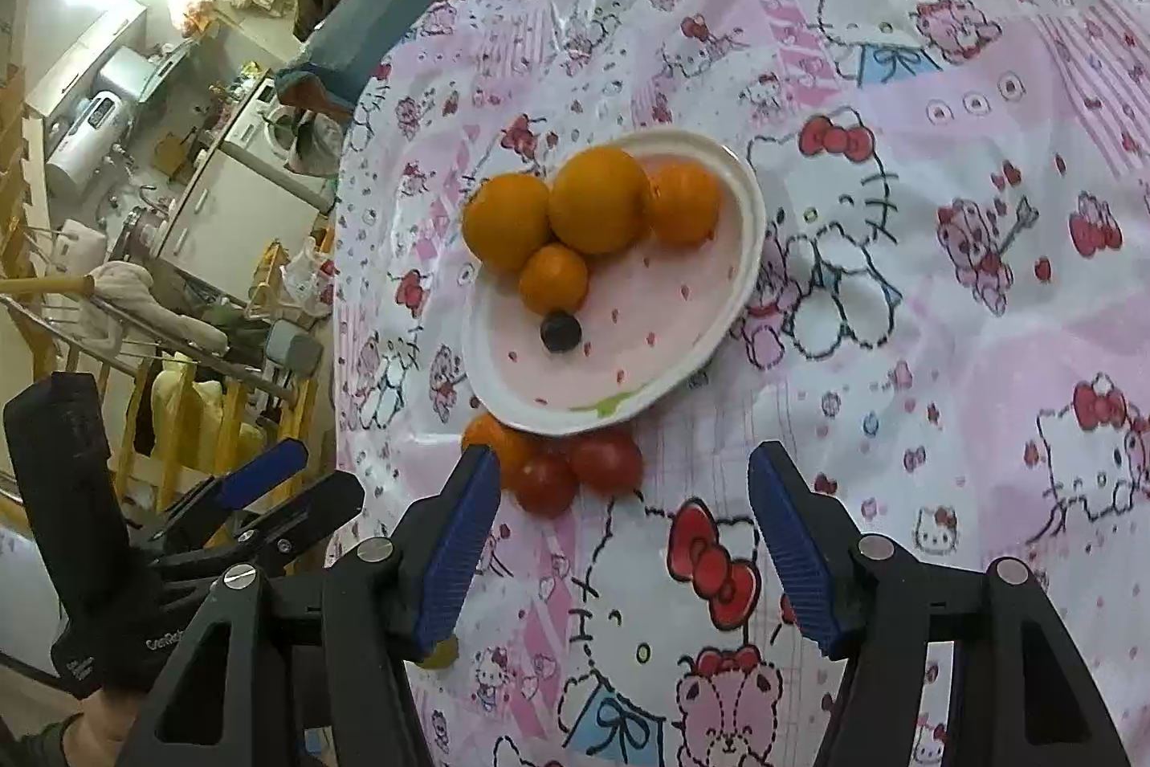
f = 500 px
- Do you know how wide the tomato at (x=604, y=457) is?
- 32 mm
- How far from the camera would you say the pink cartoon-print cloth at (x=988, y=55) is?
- 179 mm
